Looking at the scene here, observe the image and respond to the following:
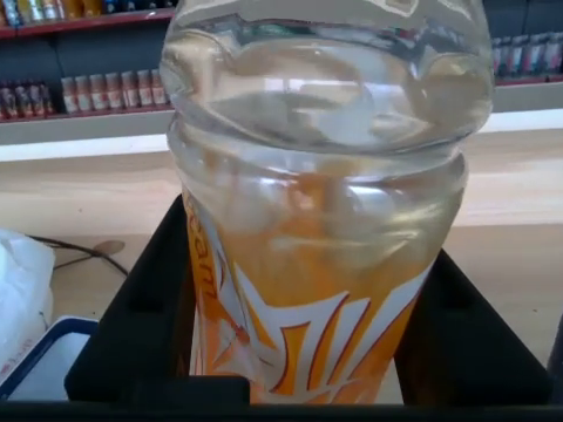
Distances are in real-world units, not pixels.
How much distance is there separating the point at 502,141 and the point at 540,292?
184mm

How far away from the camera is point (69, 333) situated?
28.0 cm

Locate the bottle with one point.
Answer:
(324, 235)

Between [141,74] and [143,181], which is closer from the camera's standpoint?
[143,181]

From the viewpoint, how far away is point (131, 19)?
163.7 centimetres

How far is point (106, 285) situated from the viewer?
45.6cm

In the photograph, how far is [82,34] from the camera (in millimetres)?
1810

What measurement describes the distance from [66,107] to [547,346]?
2.11 metres

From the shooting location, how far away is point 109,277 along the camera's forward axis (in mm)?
470

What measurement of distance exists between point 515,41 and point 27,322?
2.00 m

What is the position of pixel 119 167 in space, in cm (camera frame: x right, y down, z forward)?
(-23.3, -6.3, 53.0)

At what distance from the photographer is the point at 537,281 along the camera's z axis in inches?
16.56

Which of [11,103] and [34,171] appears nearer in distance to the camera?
[34,171]

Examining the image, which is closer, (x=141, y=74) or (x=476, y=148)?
(x=476, y=148)

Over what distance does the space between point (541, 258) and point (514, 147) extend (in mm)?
136

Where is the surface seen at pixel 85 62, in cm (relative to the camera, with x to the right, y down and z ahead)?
(-101.3, -76.5, 189.2)

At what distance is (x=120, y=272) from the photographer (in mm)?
479

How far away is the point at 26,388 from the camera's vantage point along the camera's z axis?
0.787 feet
